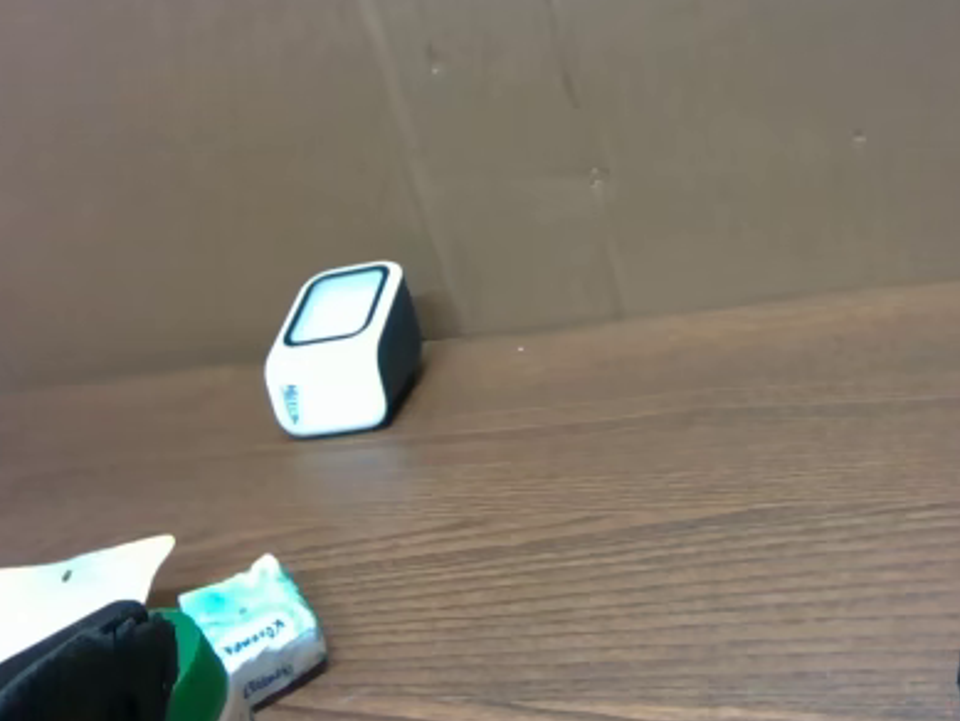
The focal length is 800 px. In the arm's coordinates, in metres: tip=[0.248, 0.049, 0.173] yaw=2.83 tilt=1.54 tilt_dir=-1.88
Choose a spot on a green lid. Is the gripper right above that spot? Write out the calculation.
Green lid: at (198, 700)
Going straight down, the gripper lands: below the picture
Offset right in the picture ≈ -0.156 m
Offset up in the picture ≈ 0.115 m
Picture right, in the arm's axes = (cos(yaw), sin(yaw)) = (cos(2.83), sin(2.83)) = (-0.952, 0.307)
Picture up, in the arm's axes = (-sin(yaw), cos(yaw)) = (-0.307, -0.952)
Move = offset right × picture right + offset up × picture up = -0.156 × (-0.952, 0.307) + 0.115 × (-0.307, -0.952) = (0.113, -0.157) m
Target = tip + move = (0.248, 0.049) + (0.113, -0.157) = (0.361, -0.108) m
Length of the move = √(0.113² + (-0.157)²) = 0.193 m
Lined up (within 0.02 m)? 0.193 ≥ 0.02, so no
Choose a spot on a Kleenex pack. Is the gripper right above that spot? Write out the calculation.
Kleenex pack: at (252, 613)
Going straight down, the gripper lands: below the picture
Offset right in the picture ≈ -0.196 m
Offset up in the picture ≈ 0.211 m
Picture right, in the arm's axes = (cos(yaw), sin(yaw)) = (cos(2.83), sin(2.83)) = (-0.952, 0.307)
Picture up, in the arm's axes = (-sin(yaw), cos(yaw)) = (-0.307, -0.952)
Move = offset right × picture right + offset up × picture up = -0.196 × (-0.952, 0.307) + 0.211 × (-0.307, -0.952) = (0.122, -0.261) m
Target = tip + move = (0.248, 0.049) + (0.122, -0.261) = (0.370, -0.212) m
Length of the move = √(0.122² + (-0.261)²) = 0.288 m
Lined up (within 0.02 m)? 0.288 ≥ 0.02, so no
